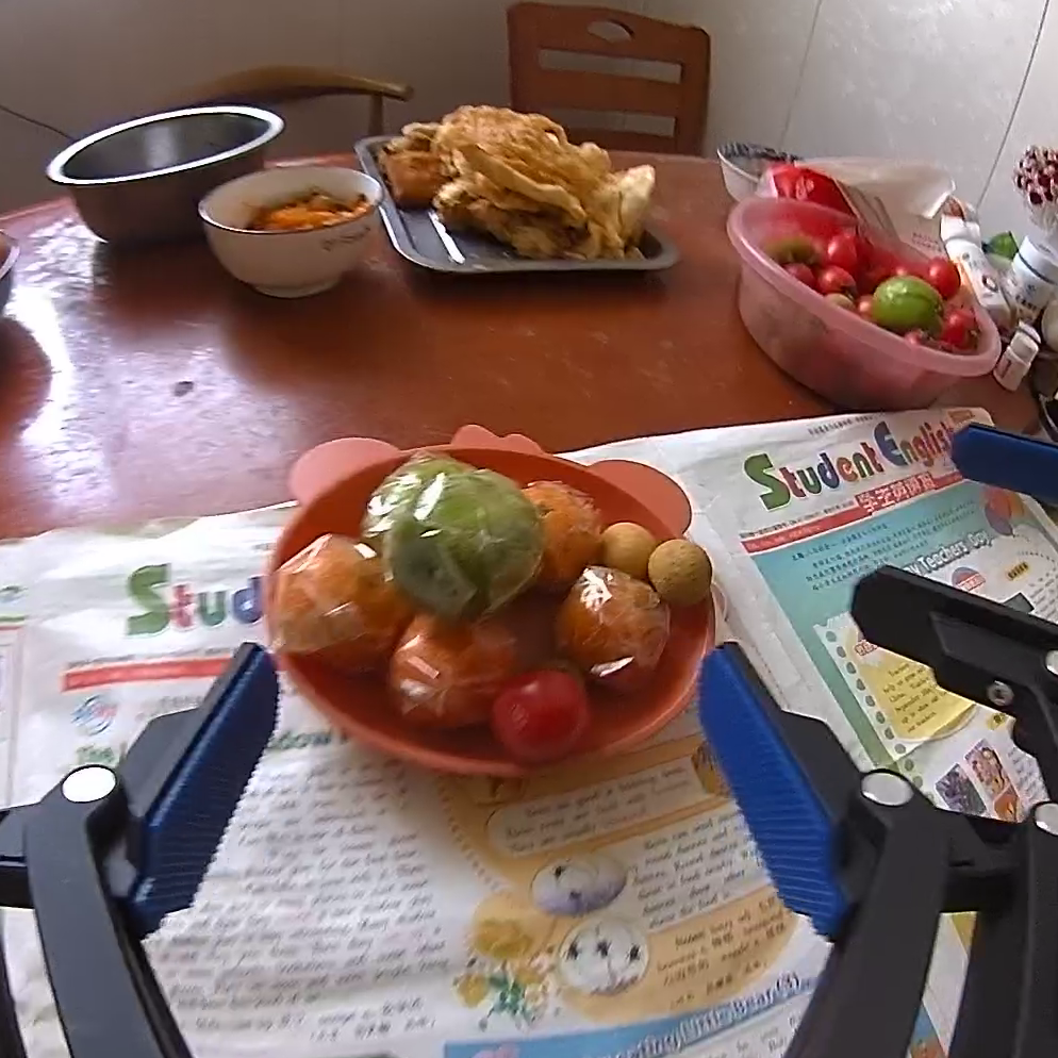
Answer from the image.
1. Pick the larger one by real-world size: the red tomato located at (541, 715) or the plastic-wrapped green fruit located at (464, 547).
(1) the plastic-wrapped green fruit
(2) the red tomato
1
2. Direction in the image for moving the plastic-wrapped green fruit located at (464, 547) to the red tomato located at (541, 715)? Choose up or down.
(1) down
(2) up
1
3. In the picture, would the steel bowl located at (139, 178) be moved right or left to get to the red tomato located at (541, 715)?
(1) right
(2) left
1
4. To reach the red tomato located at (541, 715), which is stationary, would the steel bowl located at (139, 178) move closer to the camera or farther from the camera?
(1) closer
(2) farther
1
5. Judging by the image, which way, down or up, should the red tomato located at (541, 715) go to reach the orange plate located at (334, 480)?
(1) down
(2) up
2
